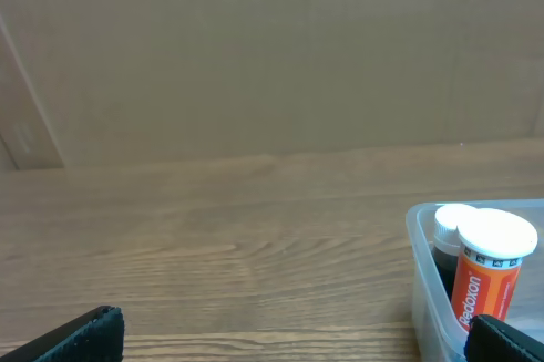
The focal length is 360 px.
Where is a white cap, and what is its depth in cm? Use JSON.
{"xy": [451, 211], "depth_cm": 22.6}
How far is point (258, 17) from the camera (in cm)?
51.1
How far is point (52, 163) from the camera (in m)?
0.632
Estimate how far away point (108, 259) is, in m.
0.398
